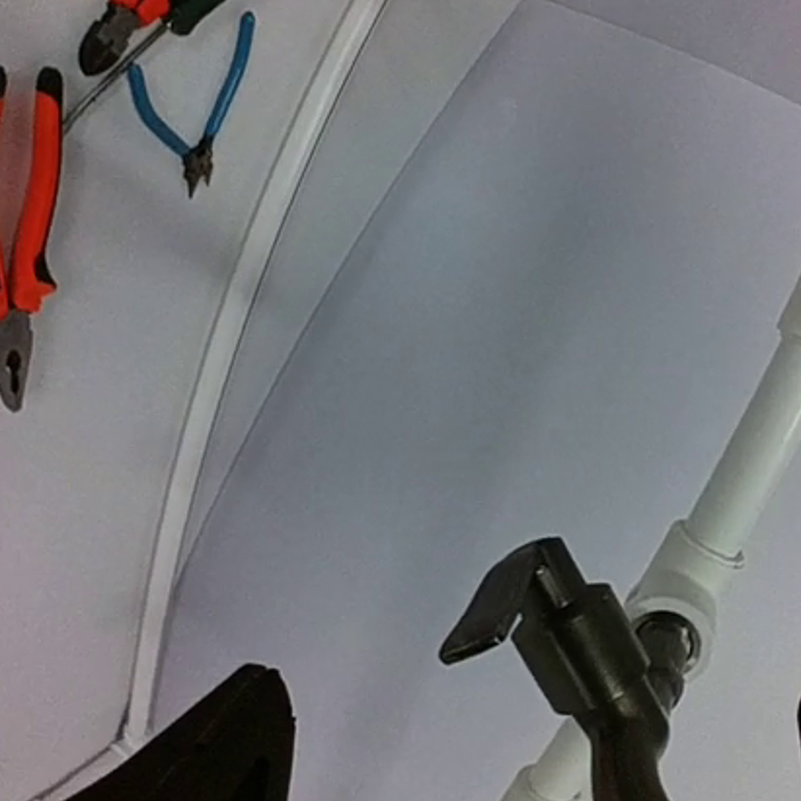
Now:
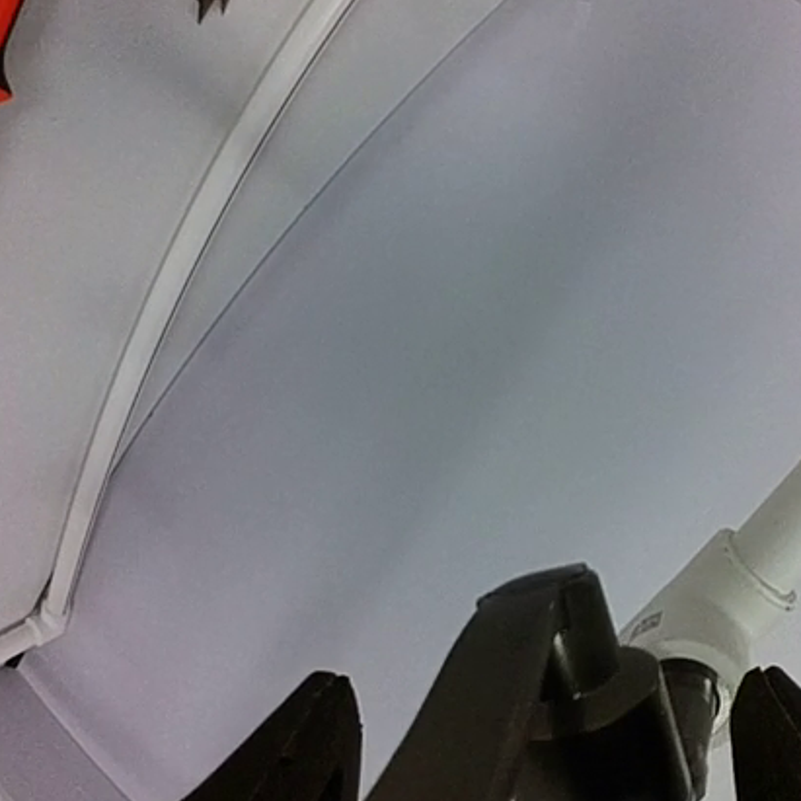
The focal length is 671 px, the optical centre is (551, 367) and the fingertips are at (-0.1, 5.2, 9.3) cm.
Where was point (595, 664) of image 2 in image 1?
[569, 584]
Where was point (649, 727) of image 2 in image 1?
[607, 619]
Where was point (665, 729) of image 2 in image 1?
[622, 622]
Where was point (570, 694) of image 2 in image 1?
[557, 603]
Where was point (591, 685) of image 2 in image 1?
[566, 598]
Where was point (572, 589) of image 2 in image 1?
[545, 545]
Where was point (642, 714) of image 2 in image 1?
[600, 611]
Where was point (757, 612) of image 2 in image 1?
[711, 573]
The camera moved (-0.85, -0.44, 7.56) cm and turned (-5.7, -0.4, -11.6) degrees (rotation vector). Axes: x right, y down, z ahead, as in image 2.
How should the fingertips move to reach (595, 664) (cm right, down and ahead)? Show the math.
Same point in image 1: (569, 584)
Lens distortion: large, but it mostly cancels out here
Corrected for the turn = (569, 584) rotated by (5.7, 0.4, 11.6) degrees = (537, 512)
Shift in y = 512 - 664 = -152 px
Pixels from centre = 512 - 367 = 145 px
Depth = (focal length * move down - pixels from centre * move ahead) / shift = (671 * (-0.44) - 145 * 7.56) / (-152) = (-295.24 - 1096.2) / (-152) = -1391.44 / (-152) = 9.2 cm
Right of the camera: about 0.6 cm
Down from the camera: about 4.4 cm
Offset = (right, down, depth) - fingertips = (0.6, 4.4, 9.2) - (-0.1, 5.2, 9.3) = (0.7, -0.8, -0.1) cm
Between the fingers? yes
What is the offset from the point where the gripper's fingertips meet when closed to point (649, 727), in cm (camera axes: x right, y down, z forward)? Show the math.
Same point in image 1: (607, 619)
Lens distortion: too large to triangulate
Depth: about 8.7 cm
Right of the camera: about 1.4 cm
Down from the camera: about 5.2 cm
Offset = (right, down, depth) - fingertips = (1.4, 5.2, 8.7) - (-0.1, 5.2, 9.3) = (1.5, 0.0, -0.6) cm
Between the fingers? yes
